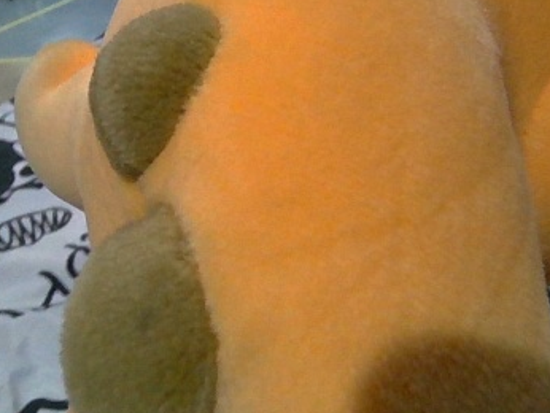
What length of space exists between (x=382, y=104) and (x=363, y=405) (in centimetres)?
3.3

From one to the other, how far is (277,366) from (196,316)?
0.40 inches

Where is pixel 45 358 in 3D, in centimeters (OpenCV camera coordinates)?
(-16.7, 11.0, 47.4)

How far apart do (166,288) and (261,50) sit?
2.8cm

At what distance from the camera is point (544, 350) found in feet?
0.247

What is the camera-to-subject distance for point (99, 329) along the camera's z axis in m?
0.070

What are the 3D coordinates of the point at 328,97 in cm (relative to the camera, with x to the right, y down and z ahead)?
(0.6, -1.2, 6.8)

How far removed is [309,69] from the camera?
0.224ft

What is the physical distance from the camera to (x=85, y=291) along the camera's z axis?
7.2 cm

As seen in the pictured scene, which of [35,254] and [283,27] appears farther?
[35,254]

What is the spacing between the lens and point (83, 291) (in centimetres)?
7.2

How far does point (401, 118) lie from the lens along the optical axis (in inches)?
2.71

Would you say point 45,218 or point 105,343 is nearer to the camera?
point 105,343

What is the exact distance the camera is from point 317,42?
0.069 metres

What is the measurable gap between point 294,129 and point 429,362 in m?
0.029

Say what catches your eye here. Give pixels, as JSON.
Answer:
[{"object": "plush toy", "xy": [383, 161]}]

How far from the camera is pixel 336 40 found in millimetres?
70
